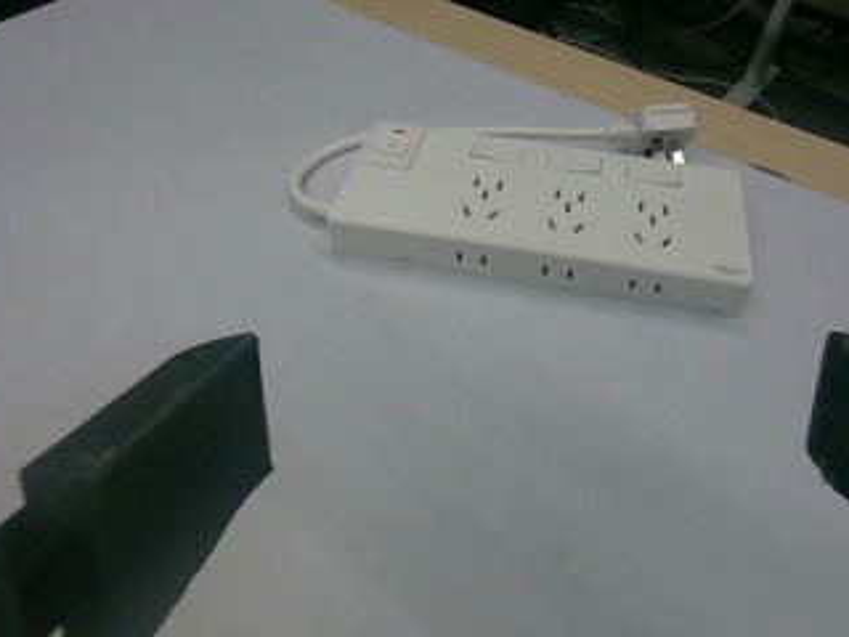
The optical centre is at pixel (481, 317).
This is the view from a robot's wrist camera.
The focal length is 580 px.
Give the 3D coordinates of the plug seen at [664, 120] relative to the camera origin, in mm, with the axis convention x forward, y right, z down.
(335, 106, -115)

Estimate the offset from the camera to the power strip in mm, expressed along x forward, y right, z down.
(295, 43, -50)

